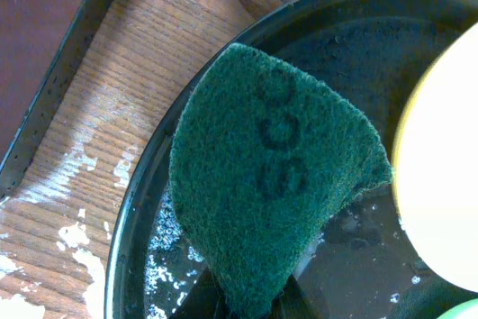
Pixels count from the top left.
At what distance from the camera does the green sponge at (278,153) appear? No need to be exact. That's 7 cm.
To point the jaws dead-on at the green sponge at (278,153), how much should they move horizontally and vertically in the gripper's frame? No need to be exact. It needs 1 cm right and 4 cm up.
